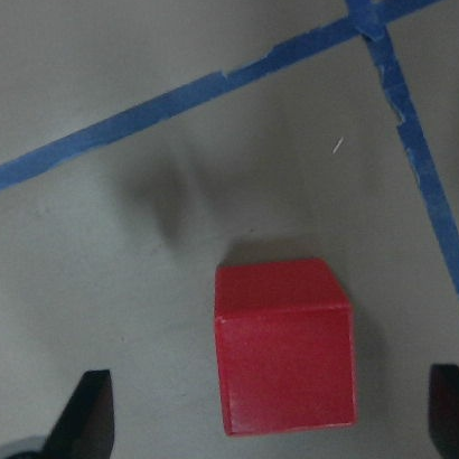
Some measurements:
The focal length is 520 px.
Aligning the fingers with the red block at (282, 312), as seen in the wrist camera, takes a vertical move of 0.01 metres up.
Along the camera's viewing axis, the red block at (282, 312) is 0.18 metres out.
